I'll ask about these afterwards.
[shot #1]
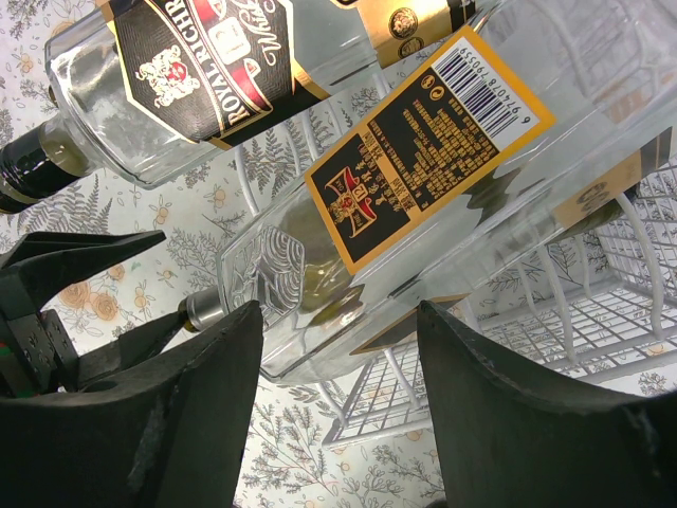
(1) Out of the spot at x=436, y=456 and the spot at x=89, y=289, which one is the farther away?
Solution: The spot at x=89, y=289
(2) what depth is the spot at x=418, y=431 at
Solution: 35 centimetres
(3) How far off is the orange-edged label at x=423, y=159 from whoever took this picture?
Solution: 13 centimetres
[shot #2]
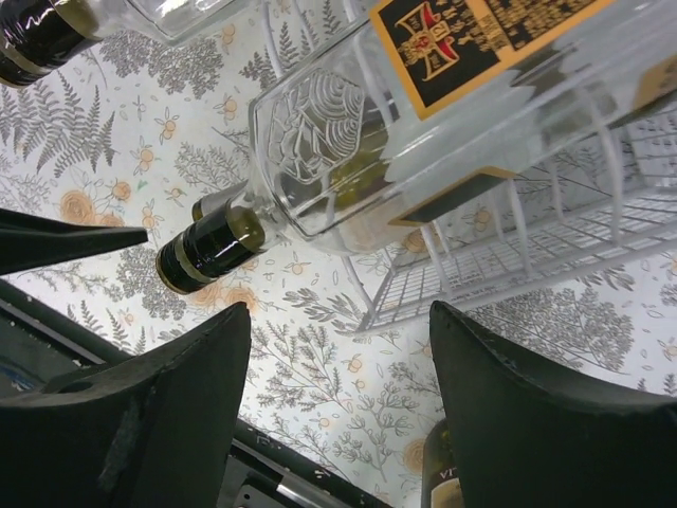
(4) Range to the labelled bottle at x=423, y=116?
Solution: 13 centimetres
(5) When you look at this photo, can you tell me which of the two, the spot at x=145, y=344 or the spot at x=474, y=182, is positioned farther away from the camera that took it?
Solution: The spot at x=145, y=344
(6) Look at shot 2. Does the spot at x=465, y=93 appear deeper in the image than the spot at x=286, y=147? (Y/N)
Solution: N
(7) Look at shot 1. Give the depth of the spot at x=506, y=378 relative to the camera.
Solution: 8 centimetres
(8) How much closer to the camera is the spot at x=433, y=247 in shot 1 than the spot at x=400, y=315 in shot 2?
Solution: 9 centimetres
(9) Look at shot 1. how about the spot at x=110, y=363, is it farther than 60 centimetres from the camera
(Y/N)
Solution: N
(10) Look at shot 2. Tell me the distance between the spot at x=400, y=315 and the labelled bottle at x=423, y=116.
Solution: 12 centimetres
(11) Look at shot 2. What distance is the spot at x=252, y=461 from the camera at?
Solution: 42 centimetres
